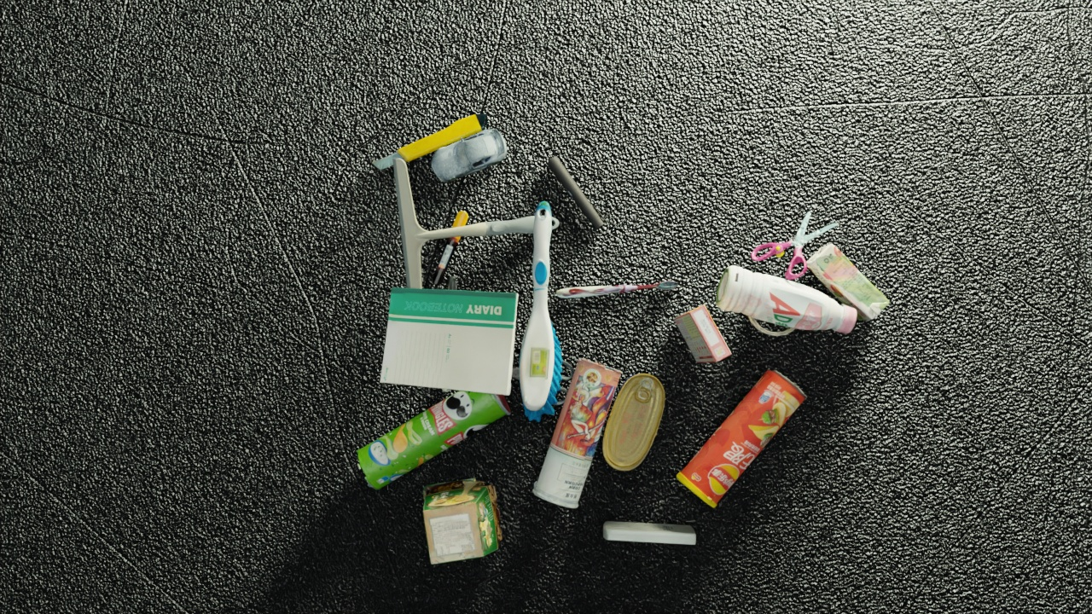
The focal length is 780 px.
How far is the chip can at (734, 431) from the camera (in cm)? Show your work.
Opposite edges: (789, 379), (694, 494)
Real size parallel to the image plane ≈ 22.0 cm
Size in pixels = √((789 - 694)² + (494 - 379)²) = 149 px
Depth = focal length × real size / size in pixels = 780 × 22.0 / 149 = 115.2 cm
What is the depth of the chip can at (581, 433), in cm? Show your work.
Opposite edges: (599, 363), (552, 503)
Real size parallel to the image plane ≈ 22.0 cm
Size in pixels = √((599 - 552)² + (503 - 363)²) = 148 px
Depth = focal length × real size / size in pixels = 780 × 22.0 / 148 = 115.9 cm
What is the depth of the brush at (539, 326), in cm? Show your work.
Opposite edges: (541, 202), (539, 421)
Real size parallel to the image plane ≈ 32.6 cm
Size in pixels = √((541 - 539)² + (421 - 202)²) = 219 px
Depth = focal length × real size / size in pixels = 780 × 32.6 / 219 = 116.1 cm
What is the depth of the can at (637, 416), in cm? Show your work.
Opposite edges: (649, 374), (617, 470)
Real size parallel to the image plane ≈ 15.2 cm
Size in pixels = √((649 - 617)² + (470 - 374)²) = 101 px
Depth = focal length × real size / size in pixels = 780 × 15.2 / 101 = 117.4 cm
